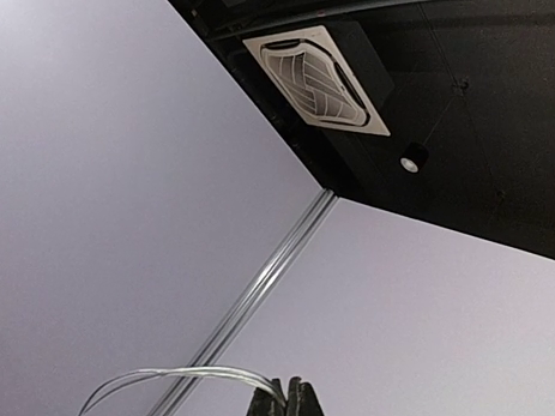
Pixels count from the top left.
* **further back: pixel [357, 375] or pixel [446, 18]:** Pixel [446, 18]
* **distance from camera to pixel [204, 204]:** 75 cm
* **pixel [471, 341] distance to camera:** 52 cm
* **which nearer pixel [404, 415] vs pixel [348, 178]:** Pixel [404, 415]
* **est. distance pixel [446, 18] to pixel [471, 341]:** 257 cm
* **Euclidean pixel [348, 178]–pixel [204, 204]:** 349 cm
